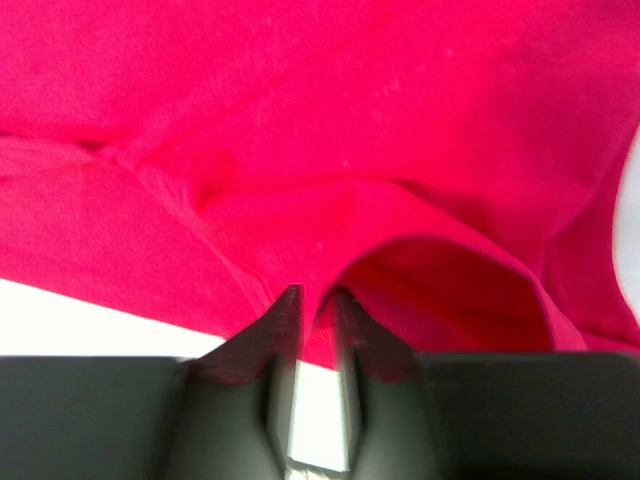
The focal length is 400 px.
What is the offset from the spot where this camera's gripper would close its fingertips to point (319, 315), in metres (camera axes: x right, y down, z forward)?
(0.001, 0.017, 0.044)

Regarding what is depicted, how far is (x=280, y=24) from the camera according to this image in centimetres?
15.7

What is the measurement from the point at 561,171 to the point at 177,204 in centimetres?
15.5

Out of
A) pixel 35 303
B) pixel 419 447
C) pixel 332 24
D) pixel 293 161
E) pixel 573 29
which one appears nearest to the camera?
pixel 419 447

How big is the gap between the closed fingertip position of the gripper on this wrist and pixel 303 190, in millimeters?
44

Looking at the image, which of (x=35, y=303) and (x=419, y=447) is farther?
(x=35, y=303)

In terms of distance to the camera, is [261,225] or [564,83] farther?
[261,225]

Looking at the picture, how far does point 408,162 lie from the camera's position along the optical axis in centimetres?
15.9

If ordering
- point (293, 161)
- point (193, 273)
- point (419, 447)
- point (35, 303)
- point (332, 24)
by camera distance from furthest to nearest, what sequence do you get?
1. point (35, 303)
2. point (193, 273)
3. point (293, 161)
4. point (332, 24)
5. point (419, 447)

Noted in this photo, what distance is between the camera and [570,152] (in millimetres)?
141

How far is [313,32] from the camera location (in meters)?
0.154

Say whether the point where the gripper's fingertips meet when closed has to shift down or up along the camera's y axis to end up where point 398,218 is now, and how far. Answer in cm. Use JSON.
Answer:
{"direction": "up", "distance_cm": 2.9}

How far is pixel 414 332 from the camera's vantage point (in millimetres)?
178

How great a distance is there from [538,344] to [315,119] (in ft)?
0.436

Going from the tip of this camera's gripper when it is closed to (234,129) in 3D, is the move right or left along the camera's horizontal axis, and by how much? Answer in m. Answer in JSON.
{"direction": "left", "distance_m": 0.037}

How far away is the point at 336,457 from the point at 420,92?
0.207 m

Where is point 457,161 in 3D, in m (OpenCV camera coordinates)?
(0.055, -0.030, 0.153)

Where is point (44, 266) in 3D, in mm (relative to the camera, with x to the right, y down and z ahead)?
(-177, 18, 253)

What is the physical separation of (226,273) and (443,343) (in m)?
0.114

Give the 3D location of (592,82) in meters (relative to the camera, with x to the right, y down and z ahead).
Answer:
(0.094, -0.053, 0.132)

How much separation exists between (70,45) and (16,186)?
0.096 meters

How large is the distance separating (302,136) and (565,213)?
10.7 cm

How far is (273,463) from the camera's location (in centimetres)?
7.0

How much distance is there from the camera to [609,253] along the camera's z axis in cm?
14.8

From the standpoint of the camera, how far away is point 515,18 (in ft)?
0.435

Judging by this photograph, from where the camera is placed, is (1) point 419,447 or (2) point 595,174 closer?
(1) point 419,447

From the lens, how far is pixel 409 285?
0.567ft
